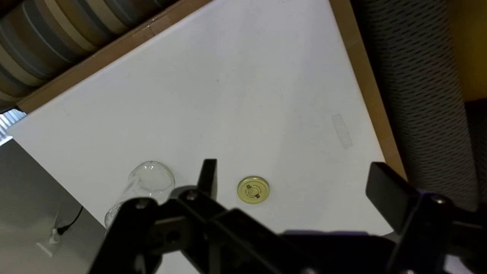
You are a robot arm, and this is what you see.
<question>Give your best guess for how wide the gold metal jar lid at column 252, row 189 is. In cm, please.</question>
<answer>roughly 6.7 centimeters</answer>
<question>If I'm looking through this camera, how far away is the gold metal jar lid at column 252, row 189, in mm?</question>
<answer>roughly 583 millimeters</answer>
